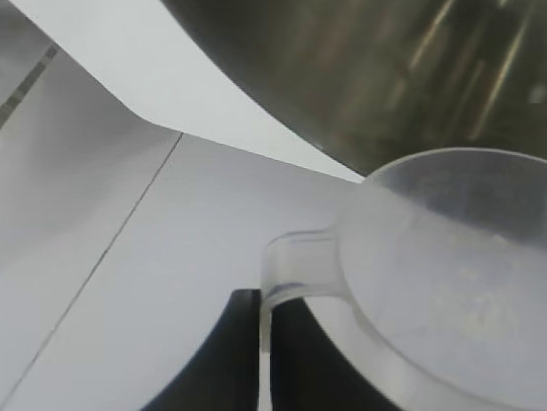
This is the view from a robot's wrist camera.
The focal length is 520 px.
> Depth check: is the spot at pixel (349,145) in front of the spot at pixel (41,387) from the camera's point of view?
Yep.
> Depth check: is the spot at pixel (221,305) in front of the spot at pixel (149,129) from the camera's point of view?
Yep.
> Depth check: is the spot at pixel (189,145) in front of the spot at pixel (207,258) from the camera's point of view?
Nope.
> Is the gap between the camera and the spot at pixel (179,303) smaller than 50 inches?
Yep.
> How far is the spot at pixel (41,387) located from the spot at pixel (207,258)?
They're about 10.1 inches apart.
